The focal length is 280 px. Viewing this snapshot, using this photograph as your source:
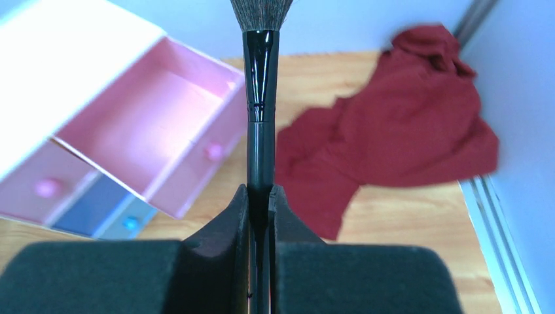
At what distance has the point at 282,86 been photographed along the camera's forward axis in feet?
1.824

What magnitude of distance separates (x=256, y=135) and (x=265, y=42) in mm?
43

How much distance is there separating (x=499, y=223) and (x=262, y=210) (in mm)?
488

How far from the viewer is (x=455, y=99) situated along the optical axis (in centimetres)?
49.8

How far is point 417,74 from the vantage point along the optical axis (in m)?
0.482

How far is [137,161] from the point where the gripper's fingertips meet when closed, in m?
0.224

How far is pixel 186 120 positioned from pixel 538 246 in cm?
53.5

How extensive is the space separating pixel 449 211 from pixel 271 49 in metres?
0.433

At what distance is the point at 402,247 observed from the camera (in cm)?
3.3

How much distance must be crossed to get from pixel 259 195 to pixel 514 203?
1.696ft

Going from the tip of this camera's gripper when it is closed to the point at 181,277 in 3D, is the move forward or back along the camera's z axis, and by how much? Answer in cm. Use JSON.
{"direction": "back", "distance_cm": 11.3}

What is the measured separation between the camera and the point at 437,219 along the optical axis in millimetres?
433

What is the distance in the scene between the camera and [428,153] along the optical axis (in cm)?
47.4

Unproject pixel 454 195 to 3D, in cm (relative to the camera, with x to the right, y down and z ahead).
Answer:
(28.8, 6.5, 44.8)

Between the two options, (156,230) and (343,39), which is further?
(343,39)

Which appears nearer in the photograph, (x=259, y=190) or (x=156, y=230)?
(x=259, y=190)

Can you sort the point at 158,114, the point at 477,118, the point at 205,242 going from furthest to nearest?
1. the point at 477,118
2. the point at 158,114
3. the point at 205,242

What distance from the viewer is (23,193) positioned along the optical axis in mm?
252

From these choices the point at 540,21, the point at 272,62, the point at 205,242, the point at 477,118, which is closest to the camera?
the point at 205,242

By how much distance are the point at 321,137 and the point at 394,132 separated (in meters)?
0.126

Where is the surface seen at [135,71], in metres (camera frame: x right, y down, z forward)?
(-0.161, -0.096, 0.323)

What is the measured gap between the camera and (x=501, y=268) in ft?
1.334

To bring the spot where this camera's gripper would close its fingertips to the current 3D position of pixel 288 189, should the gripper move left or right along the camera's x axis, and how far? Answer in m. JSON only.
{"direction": "right", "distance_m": 0.028}

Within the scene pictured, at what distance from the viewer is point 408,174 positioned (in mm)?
456

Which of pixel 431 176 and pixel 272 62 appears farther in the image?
pixel 431 176

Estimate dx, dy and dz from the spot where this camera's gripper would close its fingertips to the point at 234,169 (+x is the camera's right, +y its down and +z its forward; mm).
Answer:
(-63, 4, 337)

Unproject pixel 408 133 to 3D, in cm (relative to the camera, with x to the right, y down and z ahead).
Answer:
(23.1, -3.9, 48.7)
